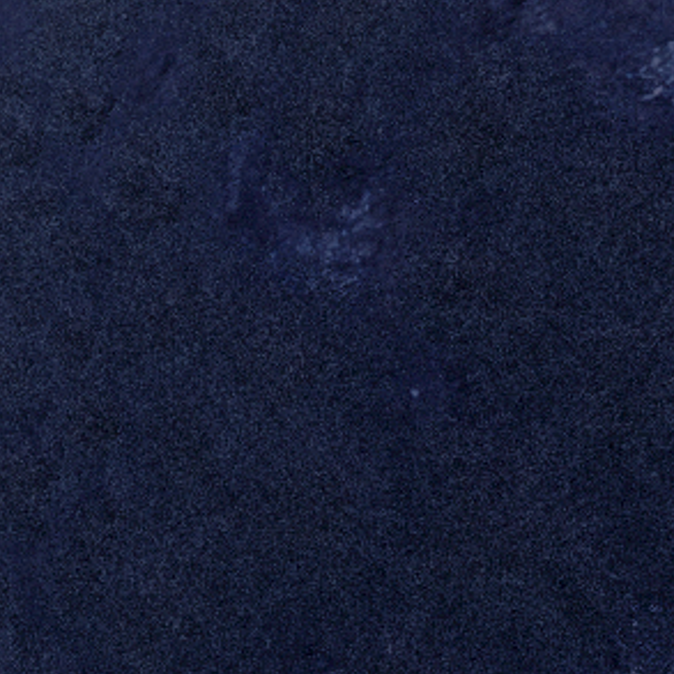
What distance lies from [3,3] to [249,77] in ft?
15.7

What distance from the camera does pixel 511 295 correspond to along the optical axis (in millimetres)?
4355

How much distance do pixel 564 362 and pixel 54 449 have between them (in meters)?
3.81

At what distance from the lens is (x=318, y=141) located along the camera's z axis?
5490 millimetres

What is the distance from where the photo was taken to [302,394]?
4.94 metres

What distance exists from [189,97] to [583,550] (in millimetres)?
4552

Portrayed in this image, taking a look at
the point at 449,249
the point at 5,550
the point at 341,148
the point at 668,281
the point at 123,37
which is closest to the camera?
the point at 668,281

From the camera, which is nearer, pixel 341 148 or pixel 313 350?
pixel 313 350

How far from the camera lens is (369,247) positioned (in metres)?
5.25

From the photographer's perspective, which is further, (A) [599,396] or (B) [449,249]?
(B) [449,249]

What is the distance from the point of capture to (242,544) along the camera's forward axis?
4699 millimetres

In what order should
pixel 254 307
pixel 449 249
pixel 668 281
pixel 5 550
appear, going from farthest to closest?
pixel 5 550, pixel 254 307, pixel 449 249, pixel 668 281

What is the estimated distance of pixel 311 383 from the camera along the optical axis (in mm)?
4832

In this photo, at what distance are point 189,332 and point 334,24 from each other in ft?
8.64

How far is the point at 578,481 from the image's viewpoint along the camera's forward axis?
3995 millimetres

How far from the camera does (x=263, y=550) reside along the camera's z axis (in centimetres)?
449

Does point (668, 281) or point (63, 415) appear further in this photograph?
point (63, 415)

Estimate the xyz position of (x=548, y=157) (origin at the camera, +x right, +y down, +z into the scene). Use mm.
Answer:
(1274, -1109, 4528)

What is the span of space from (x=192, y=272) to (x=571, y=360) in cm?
283

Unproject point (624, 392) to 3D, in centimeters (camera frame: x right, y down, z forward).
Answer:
(155, 28, 414)

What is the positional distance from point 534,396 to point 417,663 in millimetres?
1592

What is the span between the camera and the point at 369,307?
4666 mm

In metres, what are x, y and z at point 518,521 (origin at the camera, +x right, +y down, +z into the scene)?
(0.95, 0.96, 4.02)
